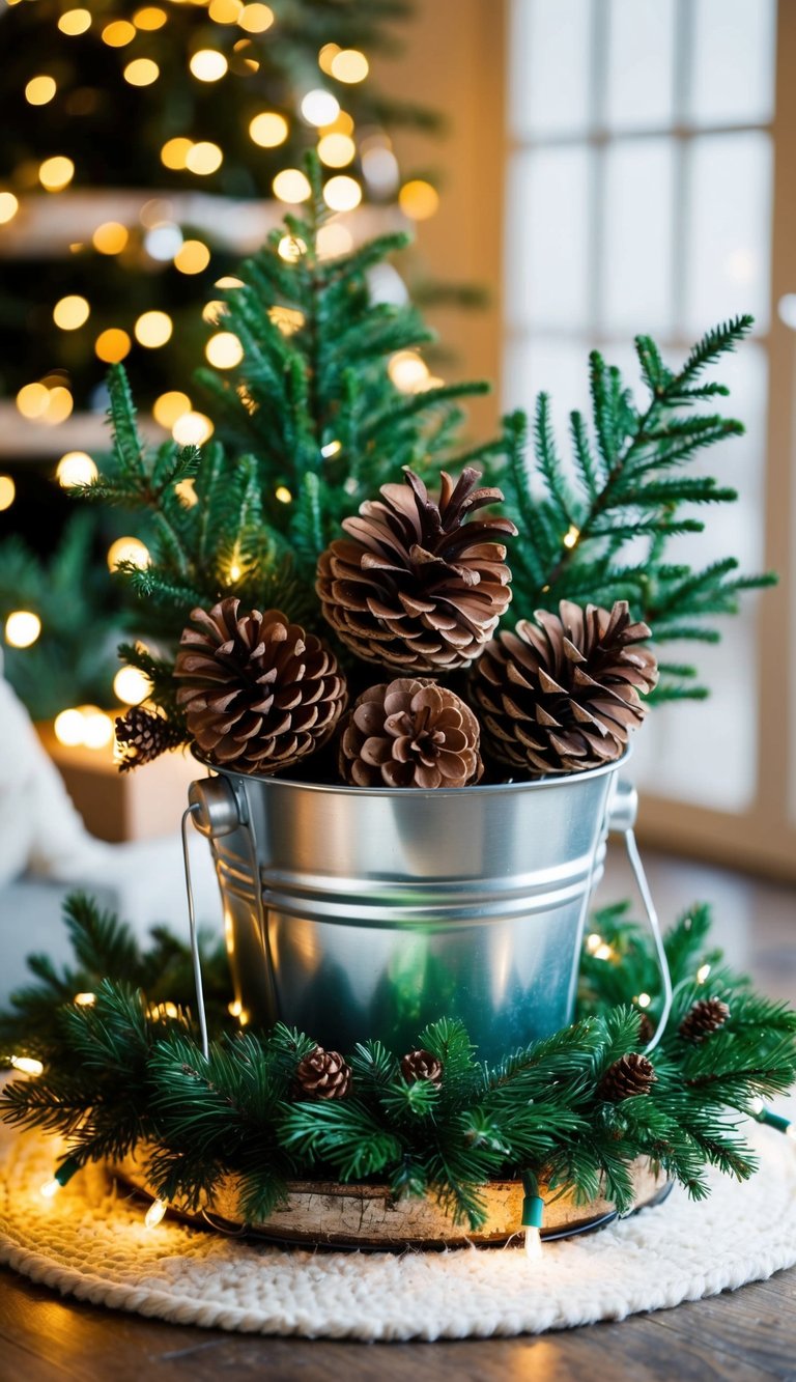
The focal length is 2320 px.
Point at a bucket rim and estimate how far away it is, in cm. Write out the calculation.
Location: (419, 791)
Edges: (207, 770), (626, 762)
Apparent size = sqrt((626 - 207)^2 + (770 - 762)^2) = 419 px
True size: about 22.7 cm
Depth = focal length * true size / apparent size = 2320 * 22.7 / 419 = 125.7 cm
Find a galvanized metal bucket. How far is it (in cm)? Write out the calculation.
Location: (408, 900)
Edges: (193, 917), (649, 900)
Apparent size = sqrt((649 - 193)^2 + (917 - 900)^2) = 456 px
True size: about 25.1 cm
Depth = focal length * true size / apparent size = 2320 * 25.1 / 456 = 127.7 cm
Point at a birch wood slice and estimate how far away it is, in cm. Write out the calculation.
Location: (397, 1216)
Edges: (115, 1171), (662, 1195)
Apparent size = sqrt((662 - 115)^2 + (1195 - 1171)^2) = 548 px
True size: about 29.8 cm
Depth = focal length * true size / apparent size = 2320 * 29.8 / 548 = 126.2 cm
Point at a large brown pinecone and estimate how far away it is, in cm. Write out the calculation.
Location: (418, 575)
Edges: (357, 654), (487, 489)
Apparent size = sqrt((487 - 357)^2 + (654 - 489)^2) = 210 px
True size: about 11.4 cm
Depth = focal length * true size / apparent size = 2320 * 11.4 / 210 = 125.9 cm
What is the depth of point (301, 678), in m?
1.25
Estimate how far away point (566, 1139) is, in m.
1.25
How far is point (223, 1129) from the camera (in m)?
1.25
